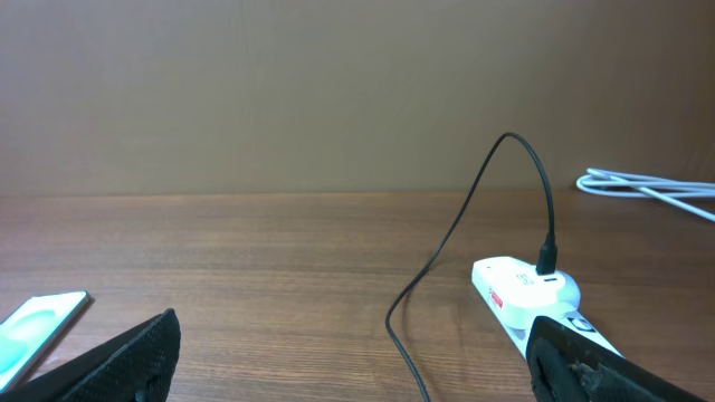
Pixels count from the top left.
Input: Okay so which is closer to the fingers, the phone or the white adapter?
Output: The white adapter
